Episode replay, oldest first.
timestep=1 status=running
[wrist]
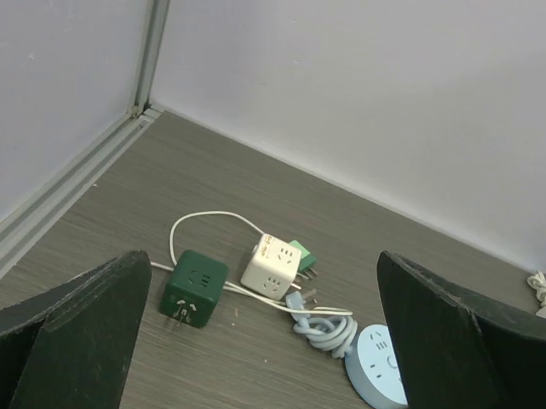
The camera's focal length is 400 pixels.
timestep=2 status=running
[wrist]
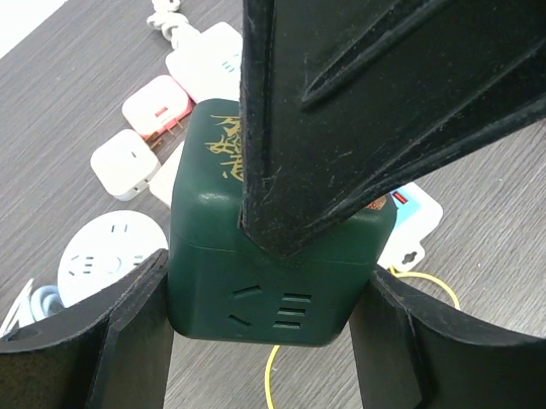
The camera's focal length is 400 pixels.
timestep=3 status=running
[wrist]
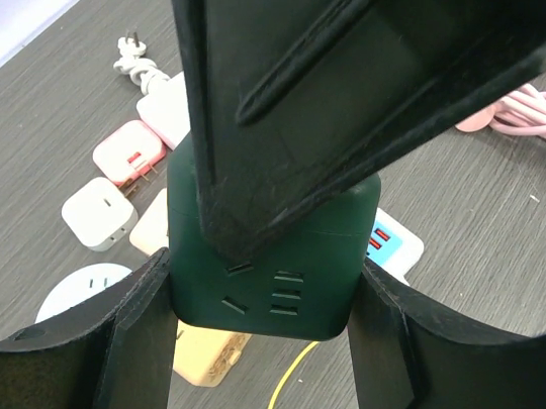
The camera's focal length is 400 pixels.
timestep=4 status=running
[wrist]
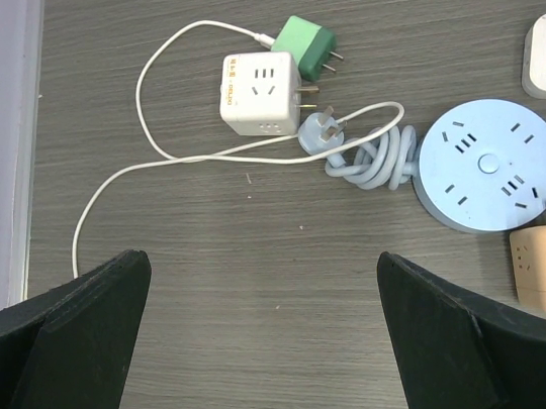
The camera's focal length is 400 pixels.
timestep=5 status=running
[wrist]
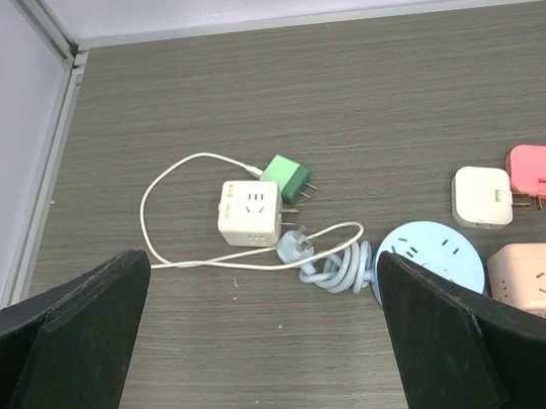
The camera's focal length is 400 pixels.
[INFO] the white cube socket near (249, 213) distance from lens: 15.3 inches
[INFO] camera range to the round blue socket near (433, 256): 14.8 inches
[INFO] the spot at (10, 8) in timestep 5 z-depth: 21.3 inches
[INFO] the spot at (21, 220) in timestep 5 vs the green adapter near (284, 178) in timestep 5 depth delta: 3.7 inches
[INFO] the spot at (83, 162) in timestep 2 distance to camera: 16.5 inches
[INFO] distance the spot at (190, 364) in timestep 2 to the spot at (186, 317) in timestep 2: 9.0 inches
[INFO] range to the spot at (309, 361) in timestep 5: 14.9 inches
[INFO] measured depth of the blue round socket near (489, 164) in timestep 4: 11.5 inches
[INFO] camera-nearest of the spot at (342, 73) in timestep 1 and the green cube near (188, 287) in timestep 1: the green cube near (188, 287) in timestep 1
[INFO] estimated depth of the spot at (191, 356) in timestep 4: 14.0 inches
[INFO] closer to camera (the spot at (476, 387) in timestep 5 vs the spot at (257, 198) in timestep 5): the spot at (476, 387) in timestep 5
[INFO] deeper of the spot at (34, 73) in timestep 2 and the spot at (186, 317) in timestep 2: the spot at (34, 73) in timestep 2
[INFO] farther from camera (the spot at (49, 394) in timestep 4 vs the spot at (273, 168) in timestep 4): the spot at (273, 168) in timestep 4
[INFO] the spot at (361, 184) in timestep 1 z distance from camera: 31.6 inches
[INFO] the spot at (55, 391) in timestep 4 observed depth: 3.3 inches
